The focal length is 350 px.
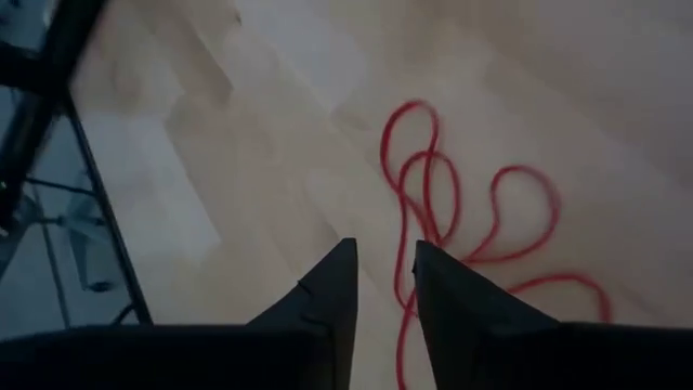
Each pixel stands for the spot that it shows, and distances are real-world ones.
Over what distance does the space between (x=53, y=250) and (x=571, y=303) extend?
2.73 meters

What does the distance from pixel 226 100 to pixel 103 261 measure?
1.88m

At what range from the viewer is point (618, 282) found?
5.46 inches

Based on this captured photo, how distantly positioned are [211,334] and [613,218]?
161 mm

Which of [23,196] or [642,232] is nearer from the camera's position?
[642,232]

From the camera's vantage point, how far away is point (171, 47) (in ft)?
1.08

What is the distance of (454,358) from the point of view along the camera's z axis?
73mm

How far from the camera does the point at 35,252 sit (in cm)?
225.1

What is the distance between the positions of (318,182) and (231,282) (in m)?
0.11

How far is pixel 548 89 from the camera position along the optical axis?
0.16 m

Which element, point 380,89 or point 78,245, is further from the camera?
point 78,245

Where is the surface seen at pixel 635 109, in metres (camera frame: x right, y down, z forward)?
(0.115, -0.035, 0.141)

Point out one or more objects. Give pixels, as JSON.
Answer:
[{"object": "red rubber bands", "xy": [455, 217]}]

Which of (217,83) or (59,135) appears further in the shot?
(59,135)

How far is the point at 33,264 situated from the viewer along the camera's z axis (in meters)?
2.25

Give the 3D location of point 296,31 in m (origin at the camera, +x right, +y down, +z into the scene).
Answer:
(-0.038, -0.115, 0.245)

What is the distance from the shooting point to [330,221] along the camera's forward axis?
0.709 ft

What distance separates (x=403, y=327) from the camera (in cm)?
18.5
